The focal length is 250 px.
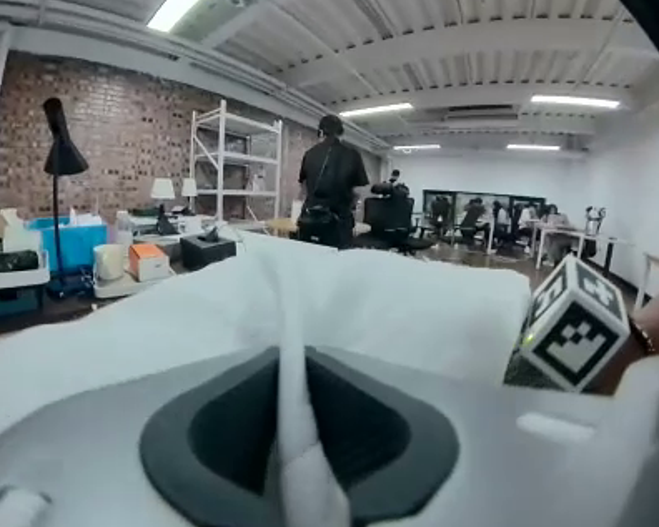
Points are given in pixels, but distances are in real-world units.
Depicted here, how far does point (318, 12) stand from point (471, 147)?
14.383ft

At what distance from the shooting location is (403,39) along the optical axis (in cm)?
226.7

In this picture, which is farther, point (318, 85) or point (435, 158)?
point (435, 158)

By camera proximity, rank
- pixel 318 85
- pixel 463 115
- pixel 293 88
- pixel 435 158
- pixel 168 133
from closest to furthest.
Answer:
pixel 168 133 < pixel 293 88 < pixel 318 85 < pixel 463 115 < pixel 435 158

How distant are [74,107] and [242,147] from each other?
217.7 centimetres

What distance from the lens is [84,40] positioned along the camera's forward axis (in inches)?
42.99

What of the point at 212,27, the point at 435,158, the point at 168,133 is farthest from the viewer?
the point at 435,158

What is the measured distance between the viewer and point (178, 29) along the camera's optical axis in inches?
67.81

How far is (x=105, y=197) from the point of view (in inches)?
71.44

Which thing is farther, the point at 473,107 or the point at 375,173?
the point at 375,173

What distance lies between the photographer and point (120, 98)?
165.1 cm

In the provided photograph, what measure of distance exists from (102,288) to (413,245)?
3.308m

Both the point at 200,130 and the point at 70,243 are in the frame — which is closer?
the point at 70,243

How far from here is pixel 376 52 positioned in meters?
2.489

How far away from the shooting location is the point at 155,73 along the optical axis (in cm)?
184.0

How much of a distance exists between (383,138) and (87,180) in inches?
224.10

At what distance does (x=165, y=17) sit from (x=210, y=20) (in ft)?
2.775

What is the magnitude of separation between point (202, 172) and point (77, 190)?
4.783ft

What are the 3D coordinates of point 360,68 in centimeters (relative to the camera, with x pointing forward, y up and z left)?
(270.0, 246.9, -49.2)

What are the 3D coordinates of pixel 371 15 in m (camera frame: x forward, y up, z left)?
(1.925, 2.553, -0.575)

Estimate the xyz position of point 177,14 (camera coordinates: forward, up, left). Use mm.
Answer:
(1043, 1763, 1015)

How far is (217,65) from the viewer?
7.048ft

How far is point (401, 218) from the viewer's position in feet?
11.613
